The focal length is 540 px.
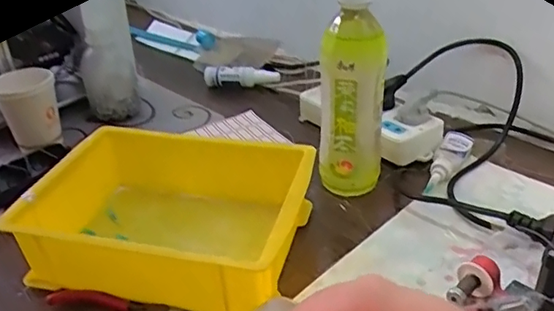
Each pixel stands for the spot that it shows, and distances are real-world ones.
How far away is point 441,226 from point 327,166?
130 millimetres

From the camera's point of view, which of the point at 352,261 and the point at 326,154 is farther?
the point at 326,154

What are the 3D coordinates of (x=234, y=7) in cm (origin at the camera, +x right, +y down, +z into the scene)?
(-10.0, -34.8, 127.4)

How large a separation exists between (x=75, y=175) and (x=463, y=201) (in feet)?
1.308

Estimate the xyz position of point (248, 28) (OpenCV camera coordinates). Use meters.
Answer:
(-0.071, -0.310, 1.327)

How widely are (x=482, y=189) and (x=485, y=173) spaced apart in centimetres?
2.5

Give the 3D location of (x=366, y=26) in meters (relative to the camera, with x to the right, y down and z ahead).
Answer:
(0.083, -0.119, 0.502)

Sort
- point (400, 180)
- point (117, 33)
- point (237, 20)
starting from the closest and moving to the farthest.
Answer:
point (400, 180), point (117, 33), point (237, 20)

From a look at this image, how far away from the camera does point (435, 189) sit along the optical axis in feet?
1.897

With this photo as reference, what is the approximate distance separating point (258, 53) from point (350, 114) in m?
0.394

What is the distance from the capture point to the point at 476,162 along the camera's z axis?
622 millimetres

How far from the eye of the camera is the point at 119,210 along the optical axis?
655mm

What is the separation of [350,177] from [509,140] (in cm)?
23.3

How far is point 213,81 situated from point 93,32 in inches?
7.79

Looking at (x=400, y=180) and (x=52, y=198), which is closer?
(x=52, y=198)

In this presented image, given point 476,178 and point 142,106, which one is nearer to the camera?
point 476,178

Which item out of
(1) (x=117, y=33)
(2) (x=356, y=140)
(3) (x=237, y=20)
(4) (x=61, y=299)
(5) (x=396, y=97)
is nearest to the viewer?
(4) (x=61, y=299)

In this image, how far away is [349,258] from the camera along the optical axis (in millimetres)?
511

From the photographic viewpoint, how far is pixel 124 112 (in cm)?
80.6

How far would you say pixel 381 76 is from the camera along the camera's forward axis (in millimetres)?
527

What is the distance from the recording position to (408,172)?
24.22 inches

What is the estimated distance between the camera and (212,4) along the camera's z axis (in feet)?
4.045

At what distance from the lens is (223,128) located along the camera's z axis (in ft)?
2.395
